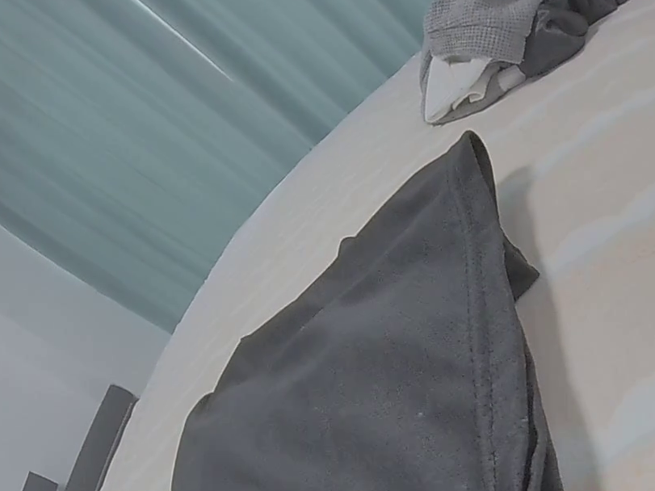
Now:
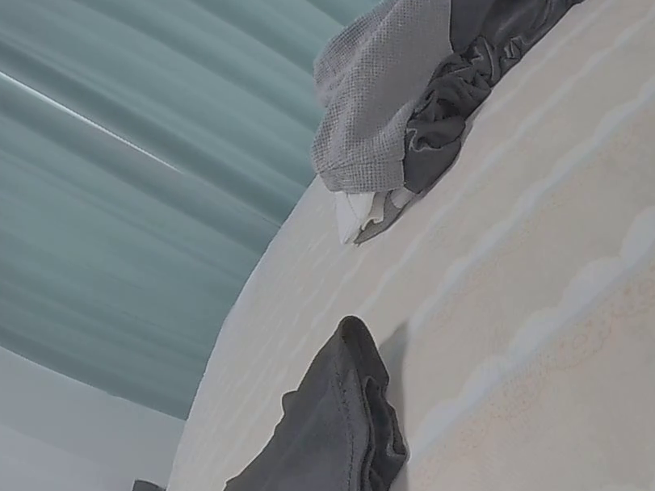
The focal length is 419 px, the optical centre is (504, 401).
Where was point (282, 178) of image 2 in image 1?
[327, 101]
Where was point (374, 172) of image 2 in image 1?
[497, 38]
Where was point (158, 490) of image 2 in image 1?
[132, 397]
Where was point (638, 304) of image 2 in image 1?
out of view
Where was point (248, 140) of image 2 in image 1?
[301, 54]
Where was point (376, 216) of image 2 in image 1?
[476, 93]
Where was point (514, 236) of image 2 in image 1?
out of view
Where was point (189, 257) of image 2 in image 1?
[214, 162]
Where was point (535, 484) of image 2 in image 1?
out of view
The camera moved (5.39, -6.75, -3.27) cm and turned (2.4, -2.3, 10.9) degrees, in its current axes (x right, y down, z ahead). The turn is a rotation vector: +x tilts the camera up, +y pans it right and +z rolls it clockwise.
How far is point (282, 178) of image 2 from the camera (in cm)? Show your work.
Match in image 1: (327, 101)
Lens distortion: too large to triangulate
Depth ≈ 138.6 cm
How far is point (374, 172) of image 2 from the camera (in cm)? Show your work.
Match in image 1: (497, 38)
Lens distortion: too large to triangulate
Depth ≈ 27.7 cm
